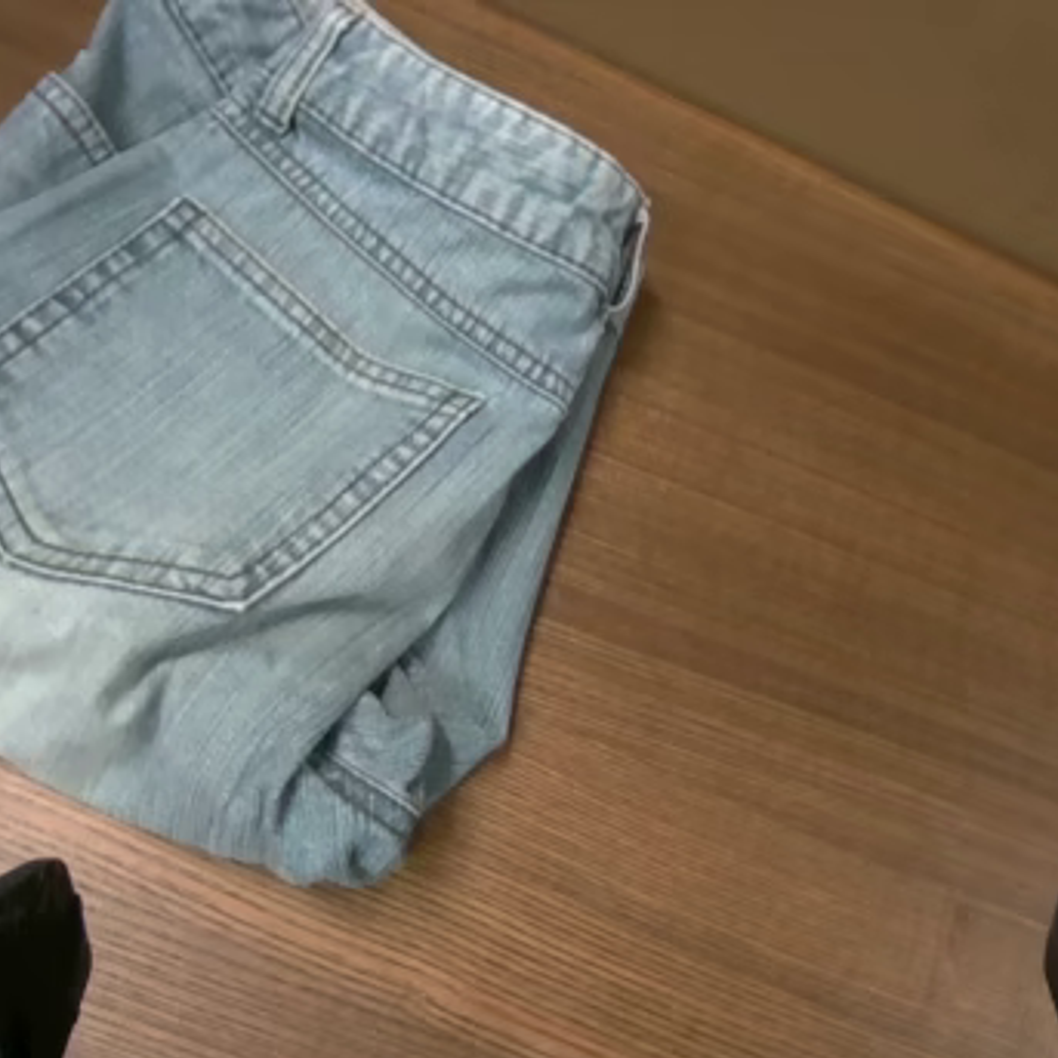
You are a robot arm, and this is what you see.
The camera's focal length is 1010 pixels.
teleop here, will the back pocket near column 180, row 430 fit between the pads at 17 cm open? (Y/N) -> Y
how far away is the back pocket near column 180, row 430 from the camera in this shot
Use cm. -> about 31 cm
